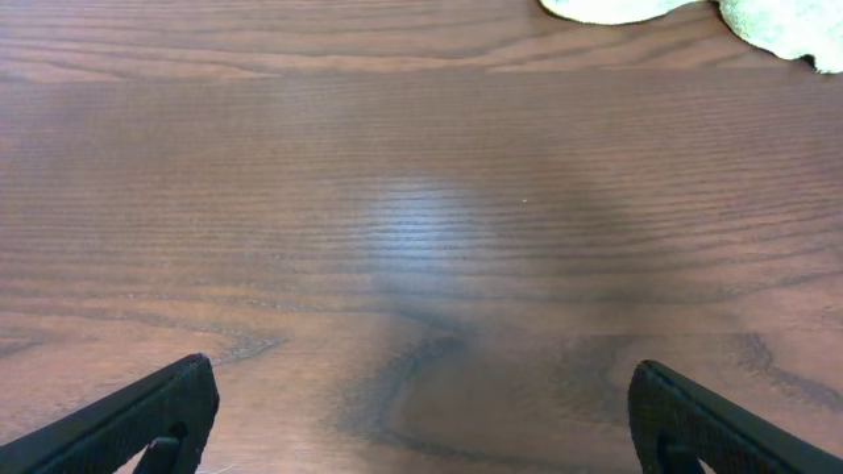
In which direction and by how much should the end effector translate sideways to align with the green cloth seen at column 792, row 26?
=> 24.0 centimetres to the right
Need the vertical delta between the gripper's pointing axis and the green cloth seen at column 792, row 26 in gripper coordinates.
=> 8.0 centimetres up
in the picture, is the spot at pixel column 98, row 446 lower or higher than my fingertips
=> lower
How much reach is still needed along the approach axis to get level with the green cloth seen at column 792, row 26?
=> roughly 23.5 centimetres
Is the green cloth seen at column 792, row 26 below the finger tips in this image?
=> no
